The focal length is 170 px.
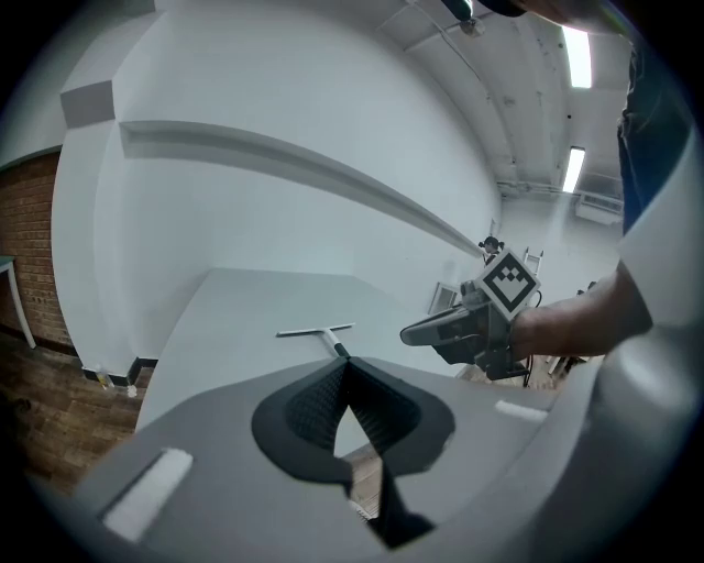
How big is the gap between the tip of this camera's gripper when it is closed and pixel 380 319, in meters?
0.567

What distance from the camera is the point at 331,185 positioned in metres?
1.027

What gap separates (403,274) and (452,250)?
114.4 centimetres

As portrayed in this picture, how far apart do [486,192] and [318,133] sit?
330.8cm

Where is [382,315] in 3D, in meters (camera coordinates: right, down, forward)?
(0.146, 0.155, 0.705)

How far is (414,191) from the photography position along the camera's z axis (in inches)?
54.14

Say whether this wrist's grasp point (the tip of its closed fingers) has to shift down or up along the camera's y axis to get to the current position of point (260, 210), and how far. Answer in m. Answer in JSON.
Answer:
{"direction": "up", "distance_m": 0.452}

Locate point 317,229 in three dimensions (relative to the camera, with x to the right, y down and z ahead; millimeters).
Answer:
(-210, -339, 1080)

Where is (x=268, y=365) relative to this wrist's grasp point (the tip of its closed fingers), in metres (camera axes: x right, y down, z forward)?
(-0.177, 0.130, 0.201)

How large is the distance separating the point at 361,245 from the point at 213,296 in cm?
105.6

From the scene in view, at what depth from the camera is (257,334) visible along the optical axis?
39.8 cm

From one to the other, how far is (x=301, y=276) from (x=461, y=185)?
2.326 metres

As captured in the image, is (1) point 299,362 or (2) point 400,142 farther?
(2) point 400,142

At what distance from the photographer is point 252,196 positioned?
31.67 inches

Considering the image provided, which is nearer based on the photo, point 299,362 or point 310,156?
point 299,362

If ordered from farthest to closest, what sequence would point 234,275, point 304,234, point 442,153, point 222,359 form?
point 442,153 > point 304,234 > point 234,275 > point 222,359

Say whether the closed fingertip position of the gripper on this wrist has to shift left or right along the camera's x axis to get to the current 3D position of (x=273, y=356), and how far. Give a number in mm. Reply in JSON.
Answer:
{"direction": "left", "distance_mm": 179}

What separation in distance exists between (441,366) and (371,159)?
1293 millimetres

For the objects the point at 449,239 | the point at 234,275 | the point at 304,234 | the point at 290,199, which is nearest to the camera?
the point at 234,275

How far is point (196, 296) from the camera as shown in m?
0.477

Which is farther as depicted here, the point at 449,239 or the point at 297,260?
the point at 449,239

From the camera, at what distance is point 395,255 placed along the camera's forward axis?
5.141 feet

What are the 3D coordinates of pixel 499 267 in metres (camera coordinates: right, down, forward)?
(0.174, -0.014, 0.152)

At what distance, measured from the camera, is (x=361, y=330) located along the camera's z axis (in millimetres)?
542

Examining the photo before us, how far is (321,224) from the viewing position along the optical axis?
1.085 m

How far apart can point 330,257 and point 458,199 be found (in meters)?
1.922

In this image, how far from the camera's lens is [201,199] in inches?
26.06
